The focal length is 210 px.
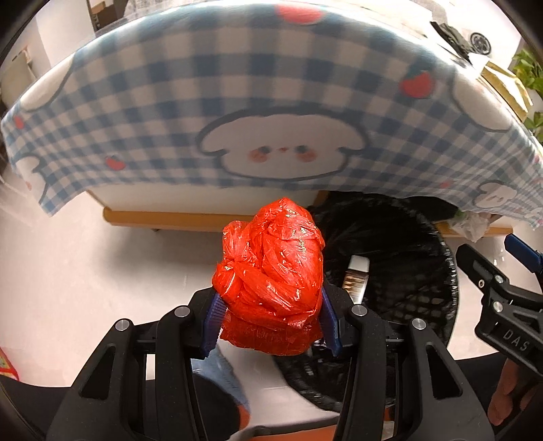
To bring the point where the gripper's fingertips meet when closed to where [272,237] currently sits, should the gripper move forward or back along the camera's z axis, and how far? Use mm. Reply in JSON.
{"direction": "back", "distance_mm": 30}

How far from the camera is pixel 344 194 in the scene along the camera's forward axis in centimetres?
24.5

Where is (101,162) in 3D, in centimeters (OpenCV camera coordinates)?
(-16.5, -5.9, 15.0)

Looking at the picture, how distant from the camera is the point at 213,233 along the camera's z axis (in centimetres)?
48.7

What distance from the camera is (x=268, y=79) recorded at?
0.309 feet

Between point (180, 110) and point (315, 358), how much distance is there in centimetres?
30.4

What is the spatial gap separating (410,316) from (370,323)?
0.993 feet

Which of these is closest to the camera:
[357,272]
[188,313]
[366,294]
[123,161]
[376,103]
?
[188,313]

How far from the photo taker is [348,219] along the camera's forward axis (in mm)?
275

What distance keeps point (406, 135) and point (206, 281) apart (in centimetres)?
45.2

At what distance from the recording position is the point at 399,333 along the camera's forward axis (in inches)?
2.49

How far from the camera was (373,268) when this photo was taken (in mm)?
361

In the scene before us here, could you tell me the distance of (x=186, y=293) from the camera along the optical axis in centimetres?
43.1

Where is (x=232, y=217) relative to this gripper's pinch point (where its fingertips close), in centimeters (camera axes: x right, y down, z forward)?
(-5.8, -4.3, 19.8)

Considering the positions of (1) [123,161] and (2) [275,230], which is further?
(1) [123,161]

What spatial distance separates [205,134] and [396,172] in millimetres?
166

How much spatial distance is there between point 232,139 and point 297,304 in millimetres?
115

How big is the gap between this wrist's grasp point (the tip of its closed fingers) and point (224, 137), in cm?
10.0

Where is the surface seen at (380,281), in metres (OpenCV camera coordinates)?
(0.214, 0.113, 0.350)

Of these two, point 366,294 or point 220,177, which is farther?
point 366,294

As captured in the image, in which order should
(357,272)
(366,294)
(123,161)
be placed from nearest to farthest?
(123,161), (357,272), (366,294)

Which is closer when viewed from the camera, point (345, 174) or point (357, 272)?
point (345, 174)

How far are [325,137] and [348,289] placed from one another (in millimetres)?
309

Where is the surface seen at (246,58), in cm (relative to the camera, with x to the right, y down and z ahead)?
(-1.2, -8.3, 8.1)

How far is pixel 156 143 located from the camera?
136 millimetres

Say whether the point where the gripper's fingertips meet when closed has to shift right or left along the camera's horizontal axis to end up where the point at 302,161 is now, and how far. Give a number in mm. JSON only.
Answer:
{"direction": "right", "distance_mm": 26}

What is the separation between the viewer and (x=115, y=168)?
0.160m
